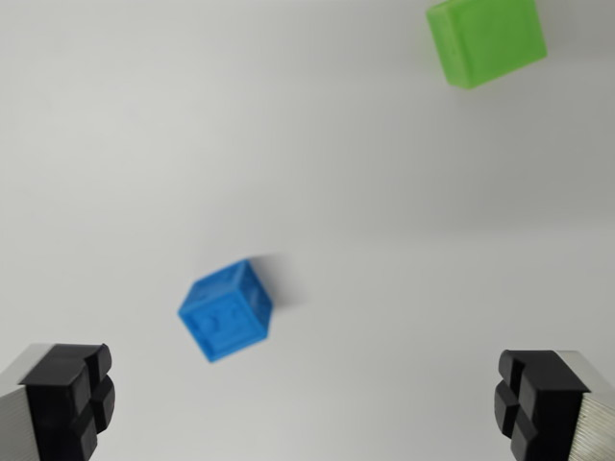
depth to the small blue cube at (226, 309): 39 cm.
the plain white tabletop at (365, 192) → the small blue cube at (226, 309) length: 15 cm.
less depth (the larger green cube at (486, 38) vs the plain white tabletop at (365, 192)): The larger green cube.
